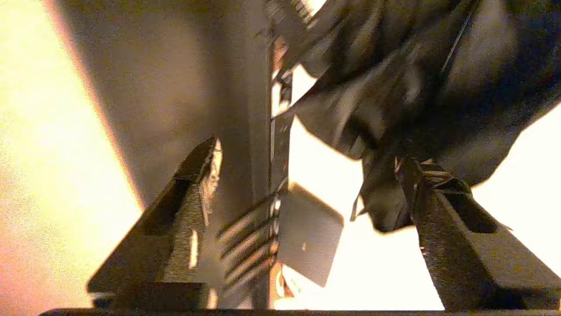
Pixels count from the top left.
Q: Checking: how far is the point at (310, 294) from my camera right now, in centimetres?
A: about 49.5 centimetres
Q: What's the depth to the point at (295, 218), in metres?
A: about 0.415 metres
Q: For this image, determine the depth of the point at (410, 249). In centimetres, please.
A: about 31.7 centimetres
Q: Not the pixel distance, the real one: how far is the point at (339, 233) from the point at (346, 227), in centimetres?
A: about 1.9 centimetres
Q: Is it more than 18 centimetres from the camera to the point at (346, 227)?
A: yep
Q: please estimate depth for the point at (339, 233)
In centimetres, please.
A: about 37.2 centimetres
